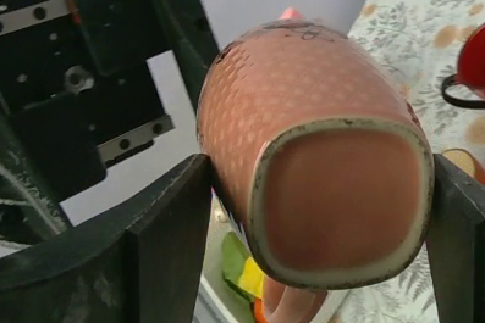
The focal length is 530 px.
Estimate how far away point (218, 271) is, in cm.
75.0
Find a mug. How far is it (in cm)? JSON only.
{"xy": [315, 155], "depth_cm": 11.2}
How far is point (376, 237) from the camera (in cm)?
12.0
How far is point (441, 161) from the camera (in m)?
0.133
